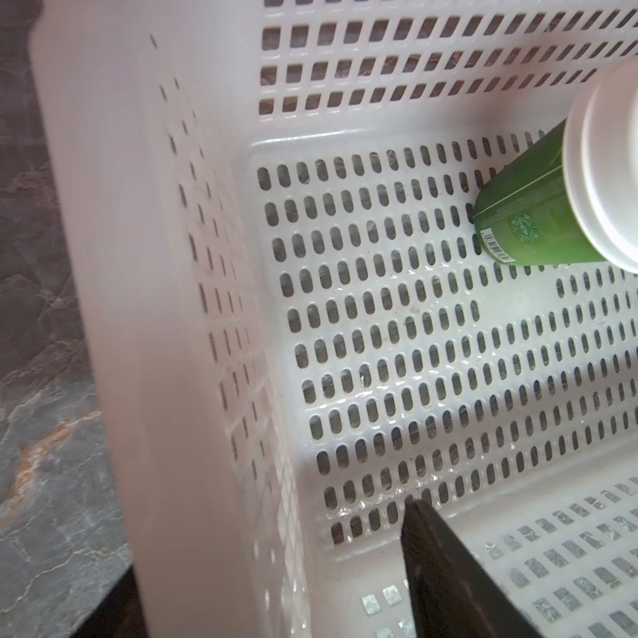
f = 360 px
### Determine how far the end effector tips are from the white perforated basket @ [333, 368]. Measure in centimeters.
8.0

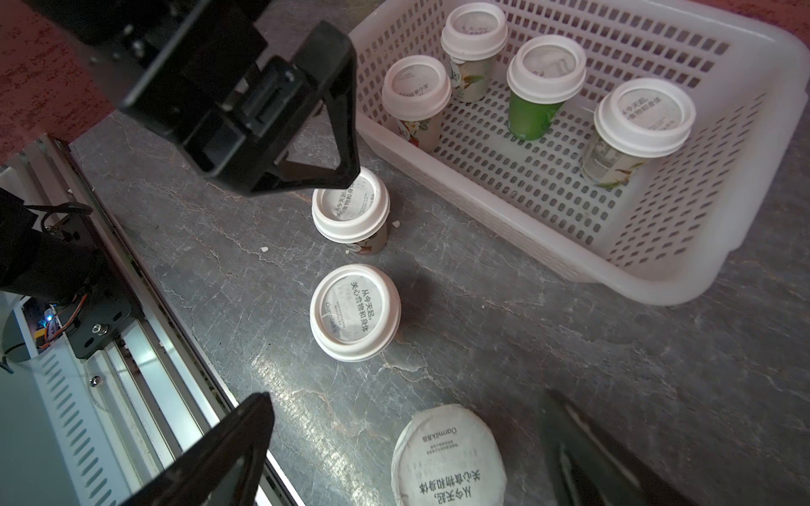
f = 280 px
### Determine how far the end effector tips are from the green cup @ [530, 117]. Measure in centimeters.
31.0

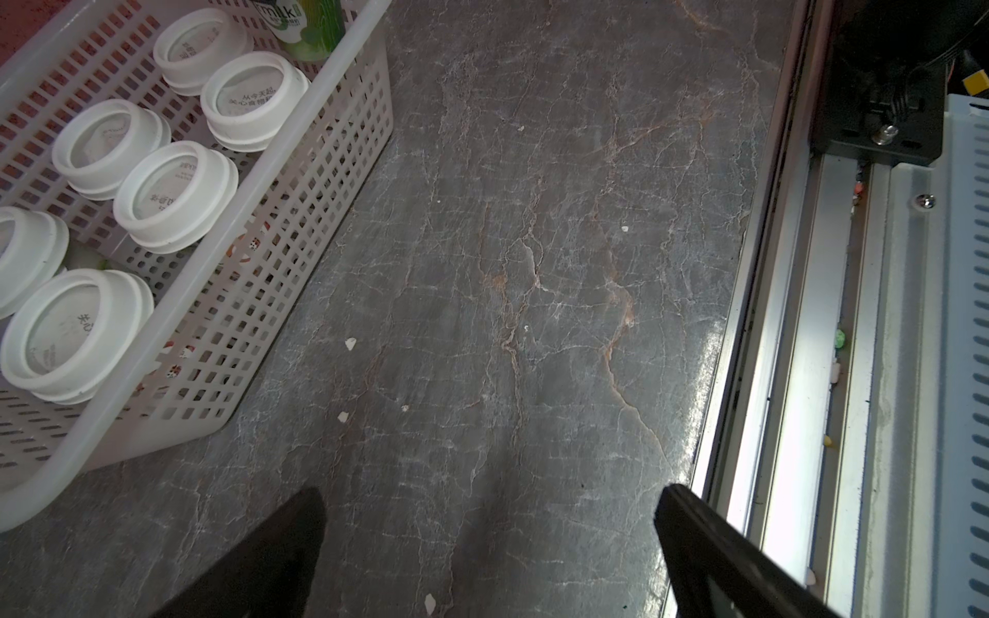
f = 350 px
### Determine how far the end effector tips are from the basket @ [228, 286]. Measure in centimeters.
18.3

